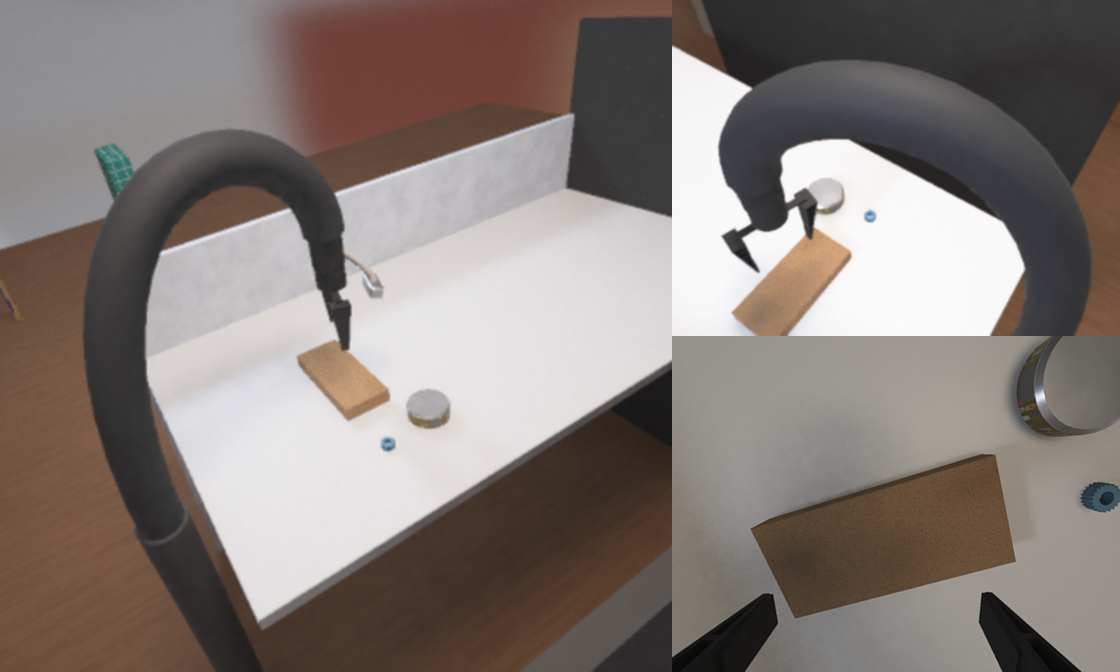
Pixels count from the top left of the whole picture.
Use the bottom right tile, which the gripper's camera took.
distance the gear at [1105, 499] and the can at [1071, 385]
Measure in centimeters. 12.4
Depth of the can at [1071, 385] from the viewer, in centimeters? 16.2
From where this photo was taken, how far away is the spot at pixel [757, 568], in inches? 9.6
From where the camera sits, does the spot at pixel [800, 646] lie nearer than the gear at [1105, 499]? Nope.
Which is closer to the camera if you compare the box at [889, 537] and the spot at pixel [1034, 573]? box at [889, 537]
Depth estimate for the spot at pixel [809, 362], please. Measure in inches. 7.5
